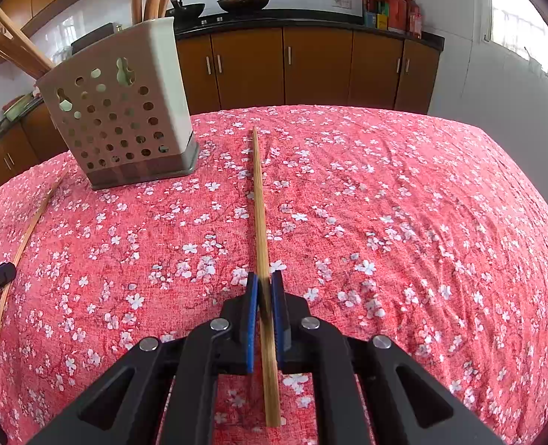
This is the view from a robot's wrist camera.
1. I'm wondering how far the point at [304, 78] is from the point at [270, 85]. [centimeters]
~19.9 centimeters
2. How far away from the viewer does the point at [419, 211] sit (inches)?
~6.3 inches
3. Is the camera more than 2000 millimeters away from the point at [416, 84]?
no
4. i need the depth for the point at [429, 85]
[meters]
~1.143 meters
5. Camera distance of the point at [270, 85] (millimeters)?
~1106 millimeters
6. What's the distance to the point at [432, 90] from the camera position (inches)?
~46.1 inches
